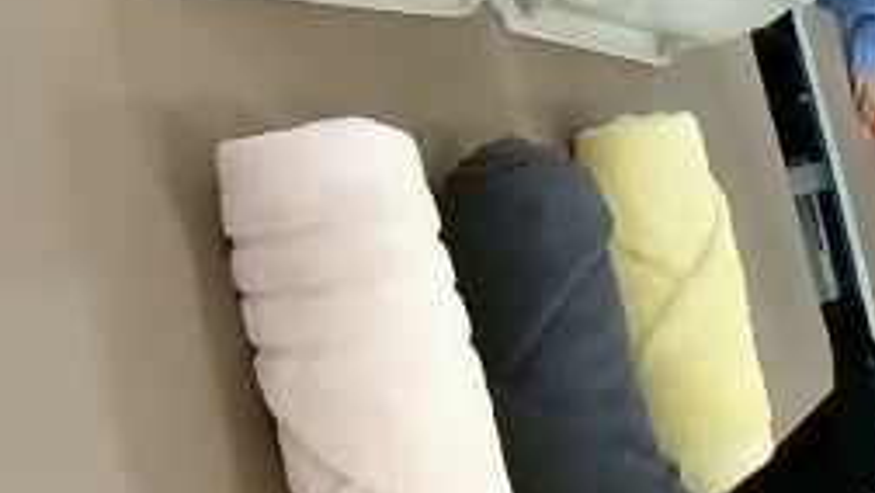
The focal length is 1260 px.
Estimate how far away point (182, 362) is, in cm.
40.0
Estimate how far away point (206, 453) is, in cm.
40.2
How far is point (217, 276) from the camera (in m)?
0.428
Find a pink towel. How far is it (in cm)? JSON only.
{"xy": [369, 373], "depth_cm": 40.1}
